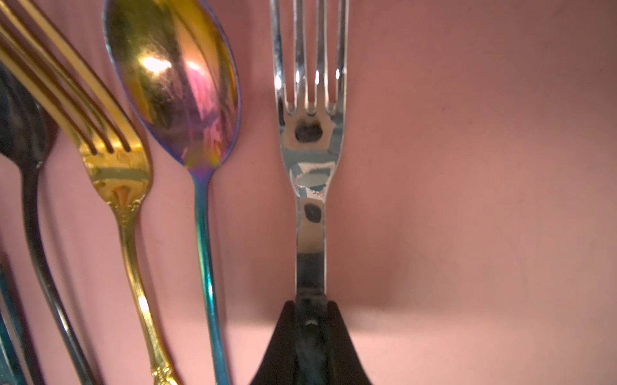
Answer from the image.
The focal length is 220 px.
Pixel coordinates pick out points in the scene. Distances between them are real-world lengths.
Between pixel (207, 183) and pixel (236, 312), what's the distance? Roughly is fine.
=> 0.06 meters
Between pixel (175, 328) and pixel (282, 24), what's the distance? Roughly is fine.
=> 0.13 meters
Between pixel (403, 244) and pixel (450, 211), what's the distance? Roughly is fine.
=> 0.02 meters
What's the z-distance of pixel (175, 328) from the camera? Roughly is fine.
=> 0.10 meters
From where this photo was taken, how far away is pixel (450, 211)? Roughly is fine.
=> 0.09 meters
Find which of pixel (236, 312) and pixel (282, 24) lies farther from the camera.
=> pixel (236, 312)
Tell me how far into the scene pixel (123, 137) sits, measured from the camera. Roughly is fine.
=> 0.08 meters
